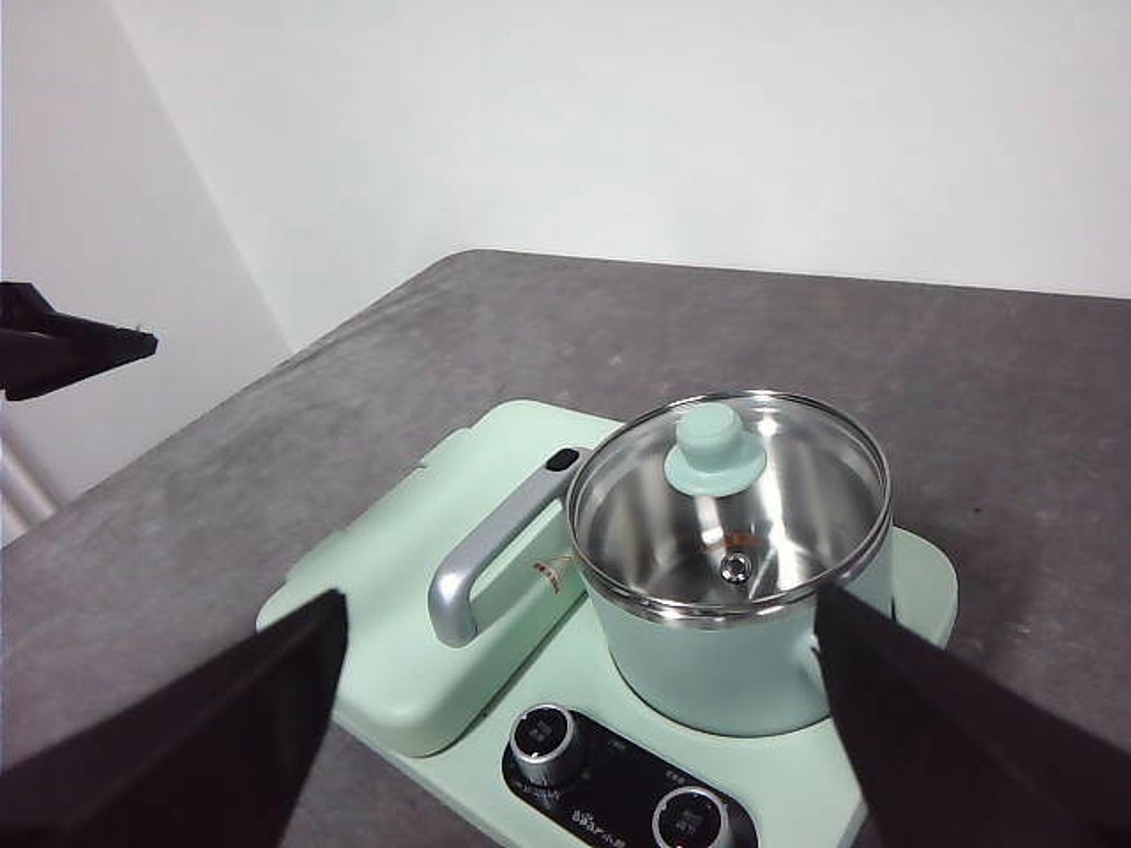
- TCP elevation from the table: 12 inches
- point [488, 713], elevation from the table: 2 inches
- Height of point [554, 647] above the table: 2 inches
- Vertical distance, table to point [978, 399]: 0 inches
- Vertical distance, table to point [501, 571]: 4 inches
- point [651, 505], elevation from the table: 5 inches
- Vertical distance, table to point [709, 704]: 3 inches
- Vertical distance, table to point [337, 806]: 0 inches
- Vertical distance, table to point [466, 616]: 4 inches
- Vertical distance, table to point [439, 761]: 2 inches
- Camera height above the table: 16 inches
